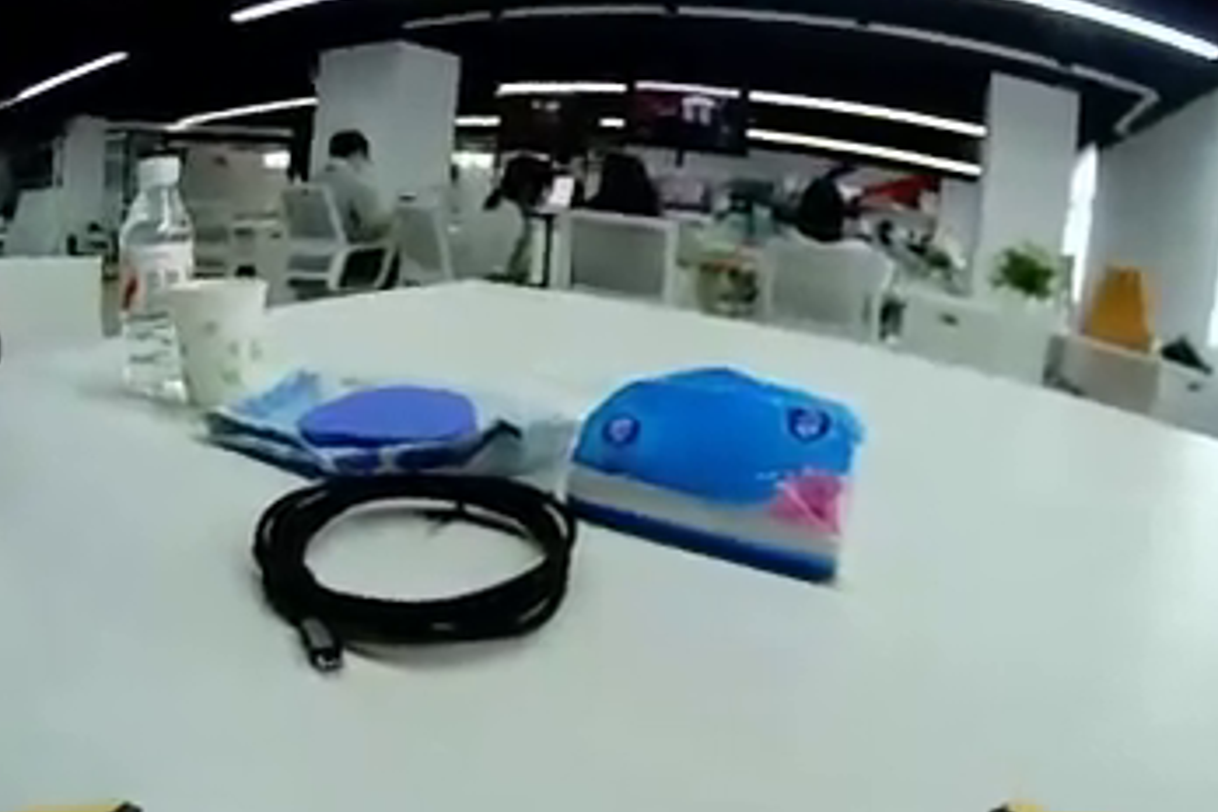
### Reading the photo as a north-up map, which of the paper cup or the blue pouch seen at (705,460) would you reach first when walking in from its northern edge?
The paper cup

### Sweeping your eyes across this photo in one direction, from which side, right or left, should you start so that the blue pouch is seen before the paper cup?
Right

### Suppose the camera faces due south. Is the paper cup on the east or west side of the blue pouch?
East

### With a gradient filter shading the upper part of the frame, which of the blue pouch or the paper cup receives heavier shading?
The paper cup

